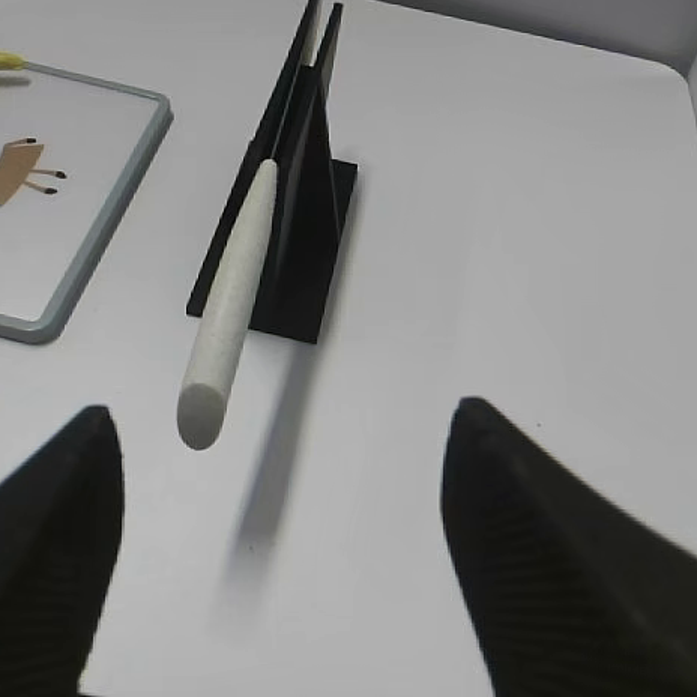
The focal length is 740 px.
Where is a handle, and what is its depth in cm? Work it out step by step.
Position in the image: (211, 373)
Endpoints: (208, 297), (251, 309)
Size in pixels = √((251 - 208)² + (309 - 297)²) = 45 px
True size ≈ 1.8 cm
Distance = focal length × true size / size in pixels = 740 × 1.8 / 45 = 29.6 cm
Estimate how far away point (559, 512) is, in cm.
8.5
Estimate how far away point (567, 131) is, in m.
0.57
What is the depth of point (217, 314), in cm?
28.4
